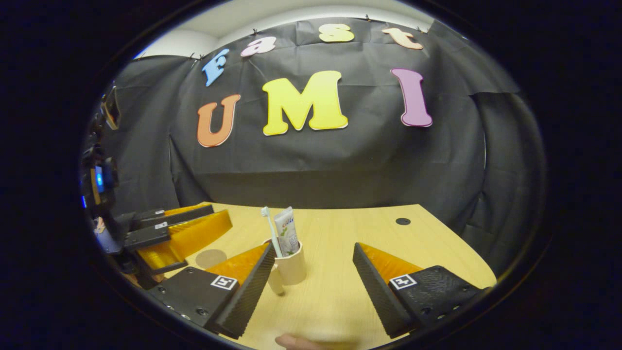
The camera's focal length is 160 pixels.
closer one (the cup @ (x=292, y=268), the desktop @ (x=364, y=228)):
cup
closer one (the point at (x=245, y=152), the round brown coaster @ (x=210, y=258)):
round brown coaster @ (x=210, y=258)
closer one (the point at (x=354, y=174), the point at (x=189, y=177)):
point at (x=354, y=174)
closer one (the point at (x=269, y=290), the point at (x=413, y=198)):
point at (x=269, y=290)
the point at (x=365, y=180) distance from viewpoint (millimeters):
591
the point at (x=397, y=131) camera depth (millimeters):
504
